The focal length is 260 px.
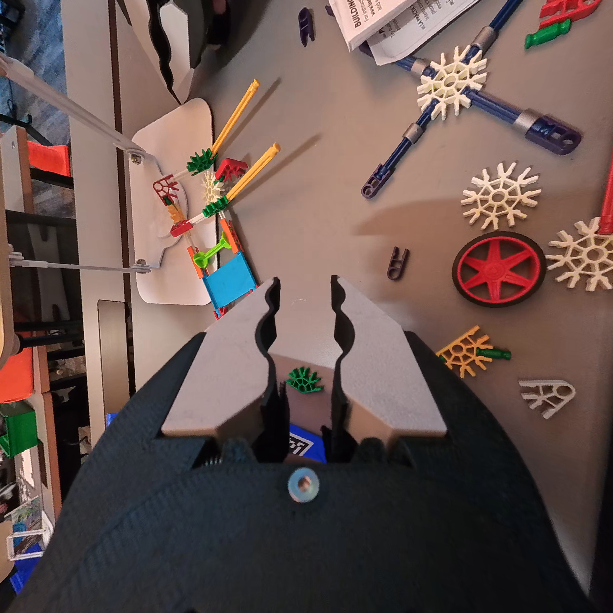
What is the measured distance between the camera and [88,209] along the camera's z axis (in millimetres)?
436

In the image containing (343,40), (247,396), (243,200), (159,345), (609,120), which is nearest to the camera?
(247,396)

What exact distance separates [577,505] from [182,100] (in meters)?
0.472

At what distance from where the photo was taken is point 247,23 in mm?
242

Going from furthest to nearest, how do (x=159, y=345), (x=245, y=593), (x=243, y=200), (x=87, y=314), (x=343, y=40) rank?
1. (x=87, y=314)
2. (x=159, y=345)
3. (x=243, y=200)
4. (x=343, y=40)
5. (x=245, y=593)

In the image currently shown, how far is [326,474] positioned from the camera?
0.051 meters

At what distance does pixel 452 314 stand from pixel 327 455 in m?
0.154

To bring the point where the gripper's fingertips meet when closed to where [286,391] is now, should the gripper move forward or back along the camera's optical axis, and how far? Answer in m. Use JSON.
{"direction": "forward", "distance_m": 0.100}

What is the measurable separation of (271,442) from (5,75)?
0.343 meters

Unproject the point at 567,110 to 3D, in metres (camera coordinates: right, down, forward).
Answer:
(0.141, -0.106, 0.139)

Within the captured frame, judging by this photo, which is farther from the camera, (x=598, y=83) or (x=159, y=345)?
(x=159, y=345)

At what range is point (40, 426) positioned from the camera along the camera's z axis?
130.1cm

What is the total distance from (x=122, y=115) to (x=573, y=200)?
1.666ft

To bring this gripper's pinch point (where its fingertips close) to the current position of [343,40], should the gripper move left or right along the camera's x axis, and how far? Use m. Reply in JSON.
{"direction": "right", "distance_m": 0.028}

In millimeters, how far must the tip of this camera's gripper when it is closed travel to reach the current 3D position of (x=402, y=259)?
77

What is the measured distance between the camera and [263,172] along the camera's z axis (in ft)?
0.808

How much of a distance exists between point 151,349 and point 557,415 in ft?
1.409

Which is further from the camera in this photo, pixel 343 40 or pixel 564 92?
pixel 343 40

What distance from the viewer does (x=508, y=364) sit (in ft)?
0.527

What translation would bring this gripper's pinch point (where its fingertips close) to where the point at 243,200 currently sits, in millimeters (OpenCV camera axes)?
(-64, -92, 110)

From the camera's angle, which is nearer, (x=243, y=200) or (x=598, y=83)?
(x=598, y=83)

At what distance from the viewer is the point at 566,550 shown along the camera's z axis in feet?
0.501

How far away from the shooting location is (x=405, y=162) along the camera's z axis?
182 millimetres

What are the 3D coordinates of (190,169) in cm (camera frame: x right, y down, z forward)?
(-11.9, -14.1, 26.5)

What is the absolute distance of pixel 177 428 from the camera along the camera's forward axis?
0.063 m

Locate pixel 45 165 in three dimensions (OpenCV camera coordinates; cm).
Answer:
(-234.4, -126.6, 230.9)

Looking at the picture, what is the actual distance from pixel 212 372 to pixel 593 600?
25.0 cm
